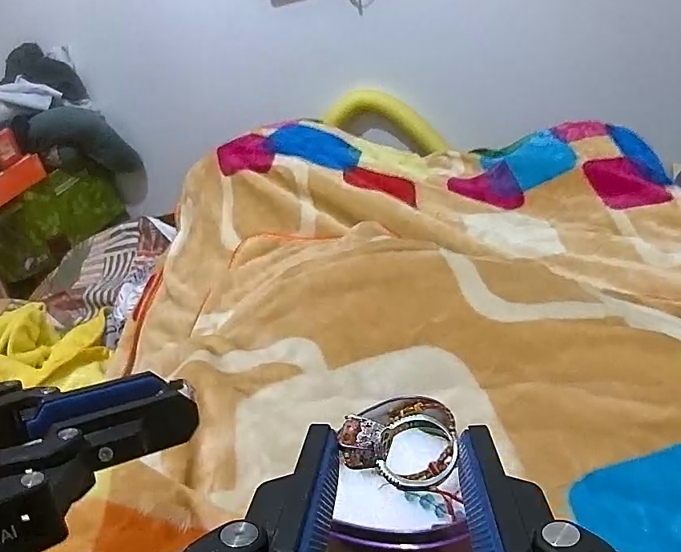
Is it the case that the spot at [189, 342] lies farther from the camera than the spot at [13, 86]? Answer in JSON.
Answer: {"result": false}
Find the distance between the spot at [165, 64] and the camera. (Unit: cm) Answer in JSON.
Answer: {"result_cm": 152}
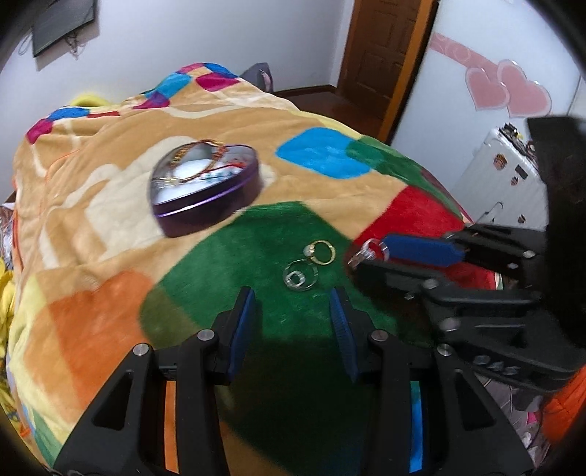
Is it the case that the spot at [214, 148] lies farther from the camera than the spot at [200, 71]? Answer in JSON.
Answer: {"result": false}
Find the distance between the spot at [442, 104] and the camera. (Unit: cm) Answer in JSON.
Answer: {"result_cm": 74}
